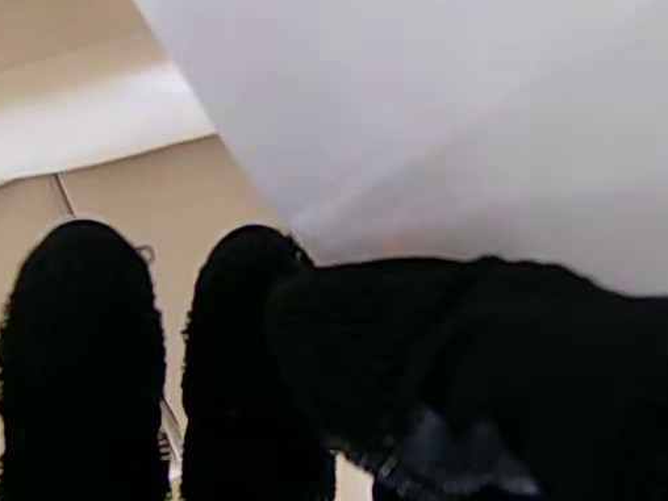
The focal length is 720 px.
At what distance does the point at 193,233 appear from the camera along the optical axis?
47.5 cm

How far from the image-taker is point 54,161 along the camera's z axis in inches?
18.11

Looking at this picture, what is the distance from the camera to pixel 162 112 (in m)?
0.455

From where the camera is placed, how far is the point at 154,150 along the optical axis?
0.475m

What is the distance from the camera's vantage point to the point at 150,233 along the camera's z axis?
0.476m
